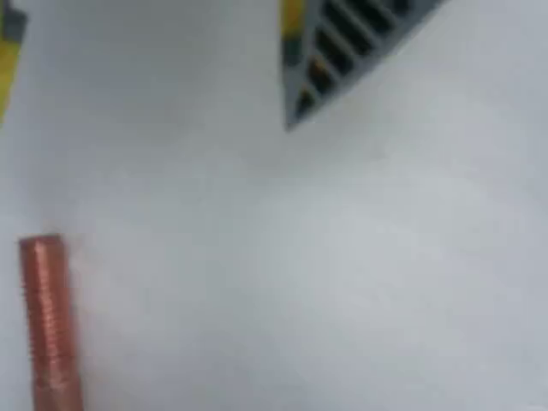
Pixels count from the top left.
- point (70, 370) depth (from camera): 137 mm
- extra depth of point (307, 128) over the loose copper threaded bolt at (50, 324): 48 mm
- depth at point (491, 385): 164 mm
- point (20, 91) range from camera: 167 mm
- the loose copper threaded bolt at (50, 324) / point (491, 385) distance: 176 mm
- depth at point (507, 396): 164 mm
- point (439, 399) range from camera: 159 mm
